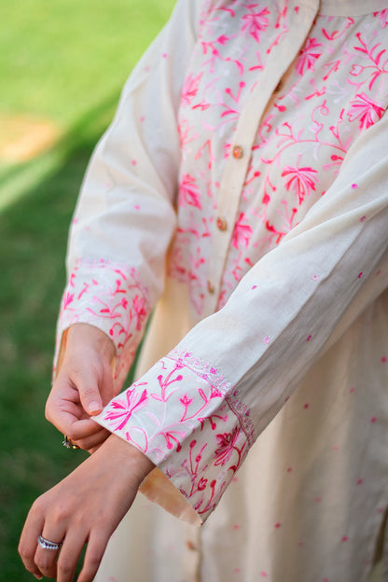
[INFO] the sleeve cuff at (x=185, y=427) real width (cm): 14.0
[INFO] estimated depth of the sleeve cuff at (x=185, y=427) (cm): 94.6
